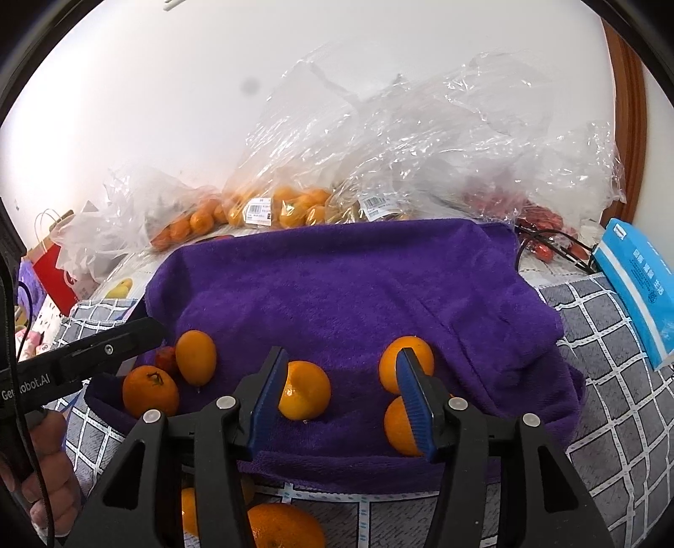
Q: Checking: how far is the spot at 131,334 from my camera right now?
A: around 4.1 inches
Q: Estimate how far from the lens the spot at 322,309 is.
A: around 8.1 inches
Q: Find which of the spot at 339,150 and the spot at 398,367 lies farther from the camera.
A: the spot at 339,150
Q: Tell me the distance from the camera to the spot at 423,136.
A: around 8.8 inches
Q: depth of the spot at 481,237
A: around 8.0 inches
